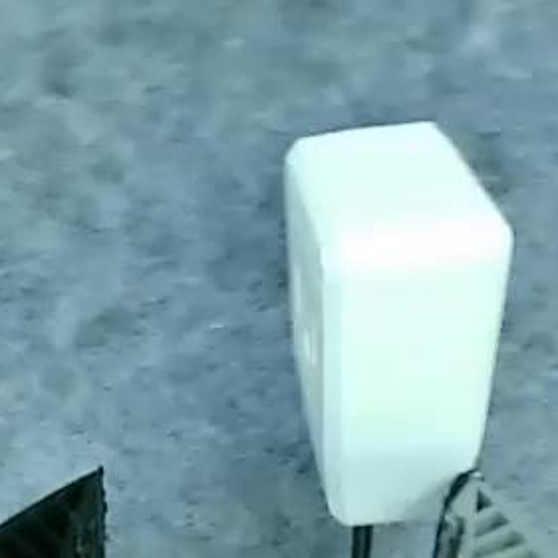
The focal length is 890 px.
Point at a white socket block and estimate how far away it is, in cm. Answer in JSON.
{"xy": [400, 245], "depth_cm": 10.3}
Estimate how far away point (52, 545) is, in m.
0.111
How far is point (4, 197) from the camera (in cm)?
12.6
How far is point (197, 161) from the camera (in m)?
0.124
